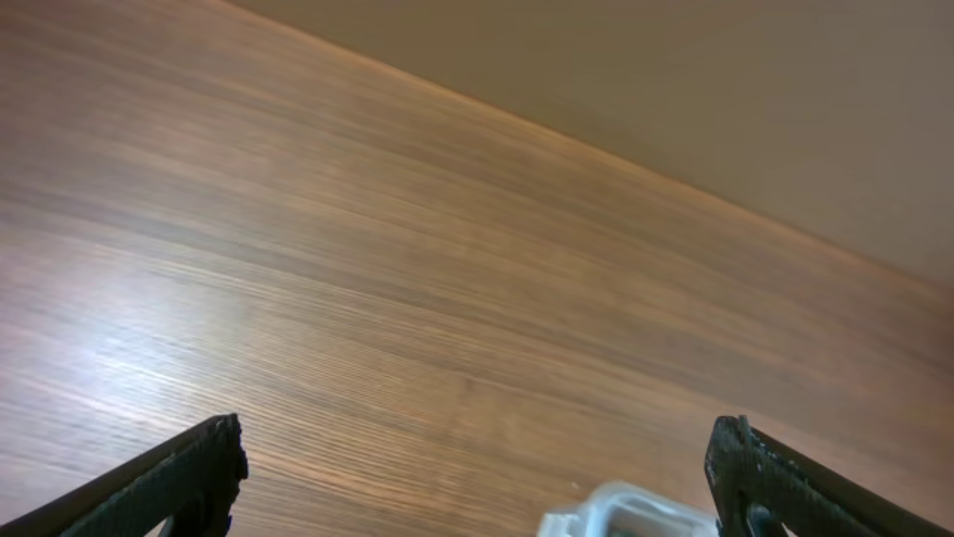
depth of the container located at (620,512): 263 mm.
gripper lateral delta to the container located at (620,512): Right by 79 mm.
